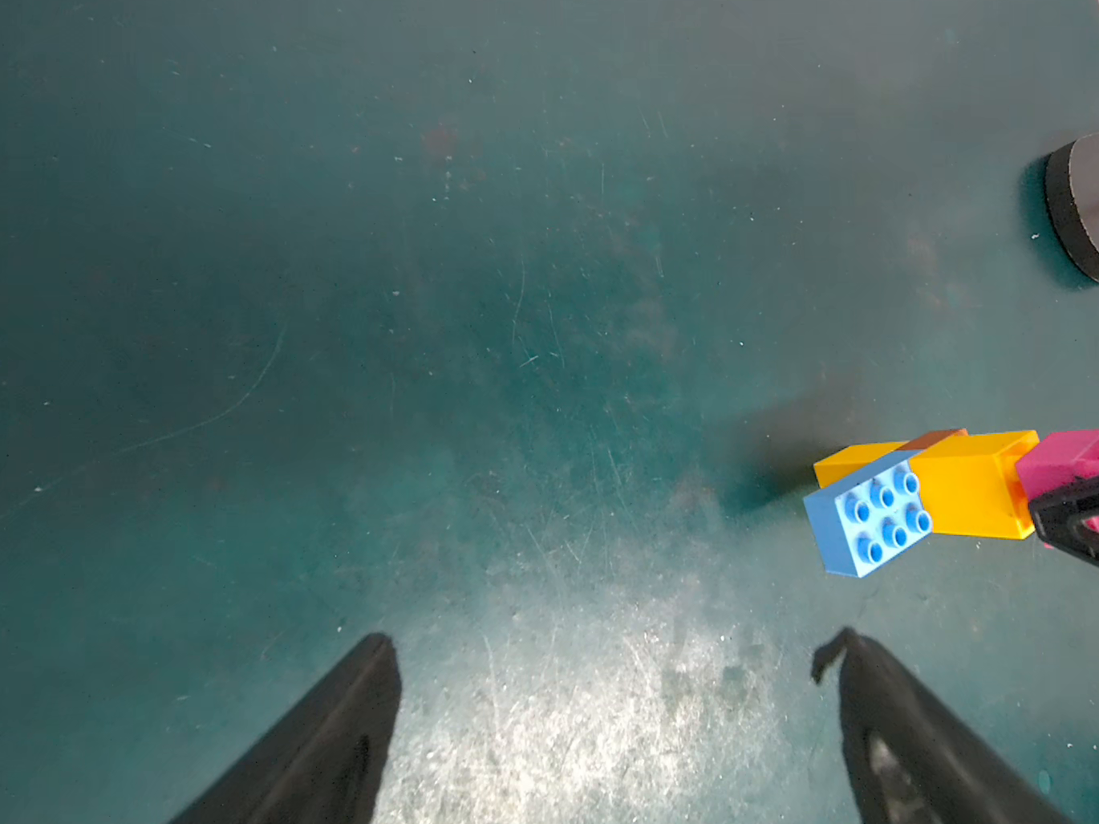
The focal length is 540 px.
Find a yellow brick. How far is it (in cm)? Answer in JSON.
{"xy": [974, 494], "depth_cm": 21.2}
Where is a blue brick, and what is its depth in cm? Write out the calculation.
Pixel: (867, 514)
Edges: (817, 546), (918, 492)
Size in pixels = sqrt((918 - 817)^2 + (546 - 492)^2) = 115 px
Actual size: about 4.8 cm
Distance from the camera = focal length * actual size / size in pixels = 540 * 4.8 / 115 = 22.5 cm
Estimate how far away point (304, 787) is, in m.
0.068
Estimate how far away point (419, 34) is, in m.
0.239
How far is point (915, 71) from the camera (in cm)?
39.7
